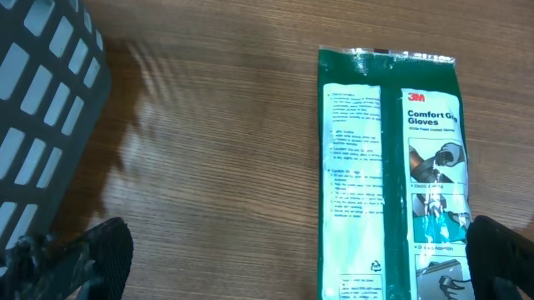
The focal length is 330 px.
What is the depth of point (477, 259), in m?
0.08
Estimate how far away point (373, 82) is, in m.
0.30
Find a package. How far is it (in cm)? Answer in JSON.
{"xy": [395, 218], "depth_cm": 25.8}
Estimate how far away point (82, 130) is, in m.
0.24
